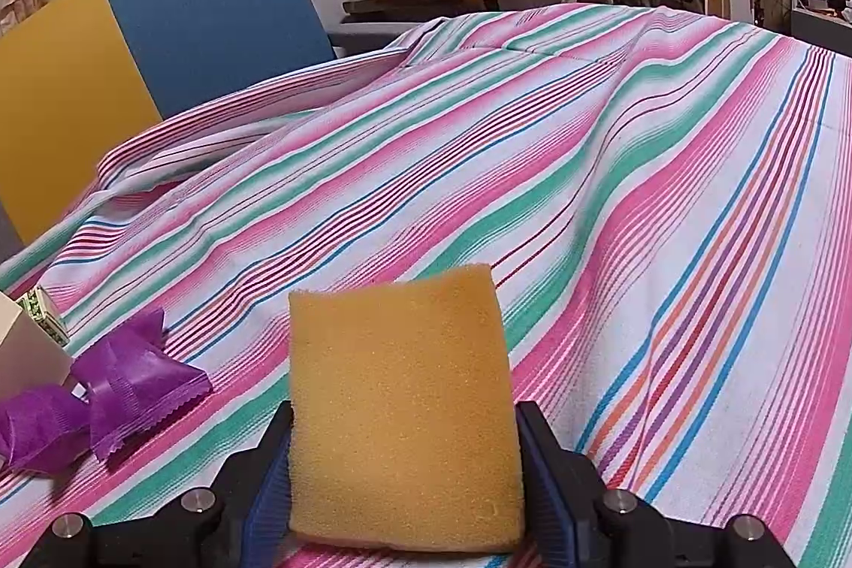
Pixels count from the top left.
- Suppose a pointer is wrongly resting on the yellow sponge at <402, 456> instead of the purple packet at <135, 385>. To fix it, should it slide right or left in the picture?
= left
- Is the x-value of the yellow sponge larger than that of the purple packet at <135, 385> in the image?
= yes
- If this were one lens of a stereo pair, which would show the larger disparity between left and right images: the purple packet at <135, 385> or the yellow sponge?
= the yellow sponge
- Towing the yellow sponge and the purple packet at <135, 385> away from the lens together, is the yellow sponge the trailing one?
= yes
